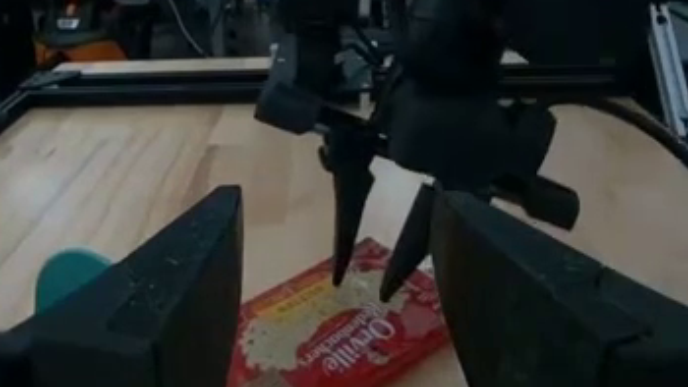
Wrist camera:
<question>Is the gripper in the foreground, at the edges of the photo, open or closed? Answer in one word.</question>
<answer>Open</answer>
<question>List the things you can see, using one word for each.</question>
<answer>Grippers, packet, table, cable</answer>
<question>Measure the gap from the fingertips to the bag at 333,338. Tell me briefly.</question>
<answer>Something like 303 millimetres.</answer>
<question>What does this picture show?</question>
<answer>Black robot grippers are over a wooden table, with one reaching toward a red Orville Redenbacher's popcorn packet and a teal object off to the left.</answer>
